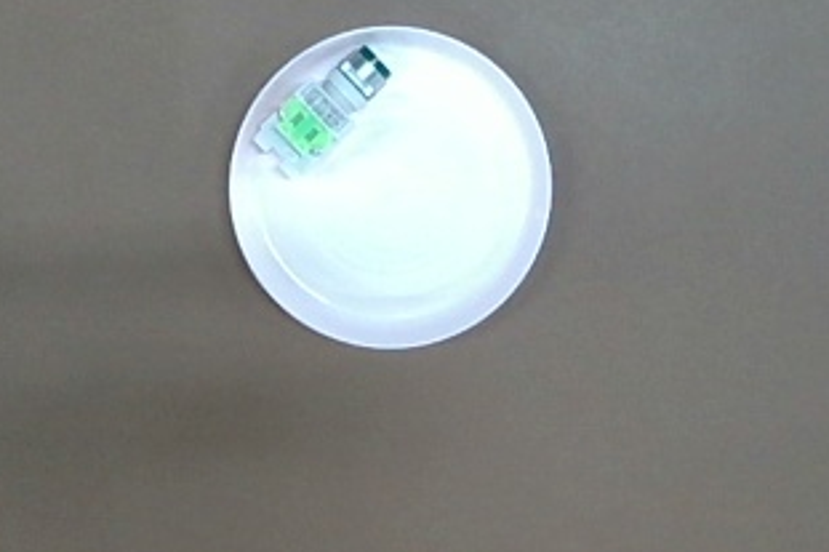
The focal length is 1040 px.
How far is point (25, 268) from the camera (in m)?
0.62
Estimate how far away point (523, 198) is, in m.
0.60
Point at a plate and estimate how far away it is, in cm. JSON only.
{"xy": [409, 236], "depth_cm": 60.6}
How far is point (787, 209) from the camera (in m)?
0.61
